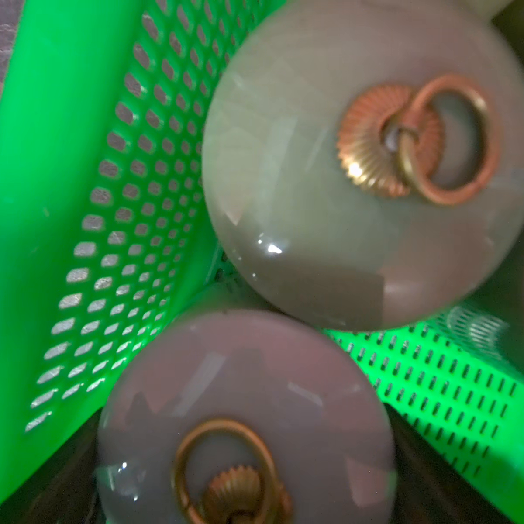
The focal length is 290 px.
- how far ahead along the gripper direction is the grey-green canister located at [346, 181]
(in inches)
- 0.3 inches
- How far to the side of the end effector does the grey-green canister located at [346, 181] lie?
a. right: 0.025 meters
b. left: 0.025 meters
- a
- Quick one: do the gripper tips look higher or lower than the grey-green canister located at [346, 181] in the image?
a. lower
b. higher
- a
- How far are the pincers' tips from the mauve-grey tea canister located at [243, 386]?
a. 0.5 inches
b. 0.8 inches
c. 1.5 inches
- c
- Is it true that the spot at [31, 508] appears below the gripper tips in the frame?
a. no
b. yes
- b
